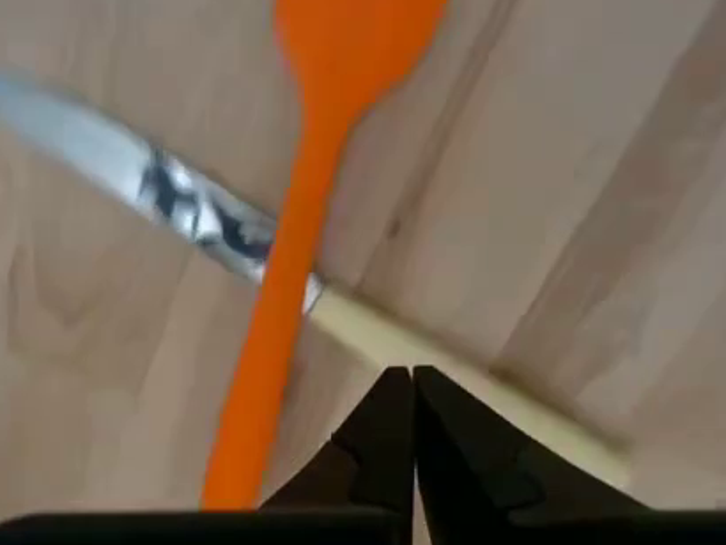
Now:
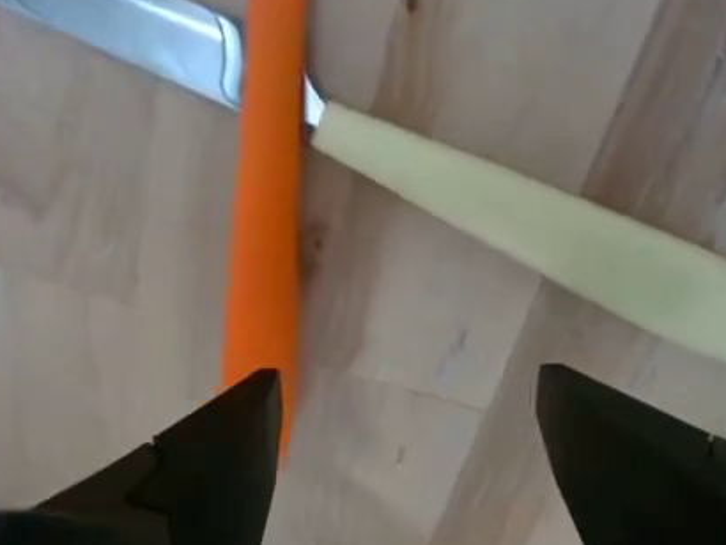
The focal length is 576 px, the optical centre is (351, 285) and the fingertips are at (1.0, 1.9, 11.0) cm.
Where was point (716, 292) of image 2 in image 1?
[553, 443]
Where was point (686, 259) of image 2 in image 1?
[534, 416]
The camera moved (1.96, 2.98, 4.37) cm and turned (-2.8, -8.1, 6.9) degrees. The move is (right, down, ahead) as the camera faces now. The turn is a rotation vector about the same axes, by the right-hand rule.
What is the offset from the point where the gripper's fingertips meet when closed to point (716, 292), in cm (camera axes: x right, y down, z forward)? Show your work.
In image 1: (553, 443)
Lens distortion: small
Without the rotation = (553, 443) rotated by (2.8, 8.1, -6.9) degrees = (664, 391)
Shift in y = 391 − 292 = 99 px
Pixels from centre = 391 − 285 = 106 px
Depth = (focal length × move down − pixels from centre × move ahead) / shift = (576 × 2.98 − 106 × 4.37) / 99 = (1716.48 − 463.22) / 99 = 1253.26 / 99 = 12.7 cm
Right of the camera = (x − centre x) × depth / focal length = (716 − 351) × 12.7 / 576 = 8.0 cm
Down from the camera = (y − centre y) × depth / focal length = (292 − 285) × 12.7 / 576 = 0.2 cm
Offset = (right, down, depth) − fingertips = (8.0, 0.2, 12.7) − (1.0, 1.9, 11.0) = (7.0, -1.7, 1.7) cm
Would closing now pinch that exact spot? no
